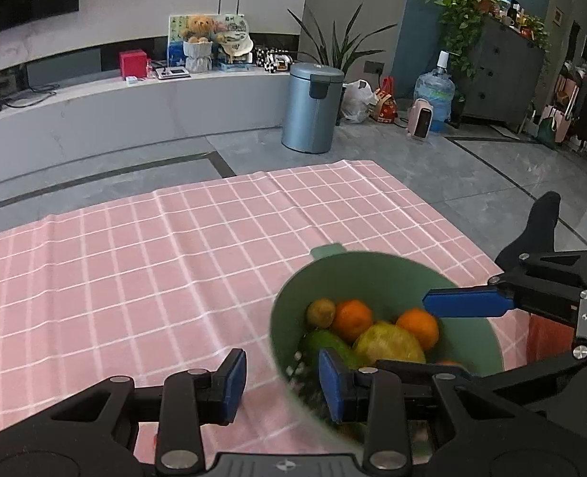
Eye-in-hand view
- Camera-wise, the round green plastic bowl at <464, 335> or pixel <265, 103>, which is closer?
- The nearer one is the round green plastic bowl at <464, 335>.
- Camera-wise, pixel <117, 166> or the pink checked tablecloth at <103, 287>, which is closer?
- The nearer one is the pink checked tablecloth at <103, 287>.
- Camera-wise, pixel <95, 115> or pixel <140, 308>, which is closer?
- The nearer one is pixel <140, 308>.
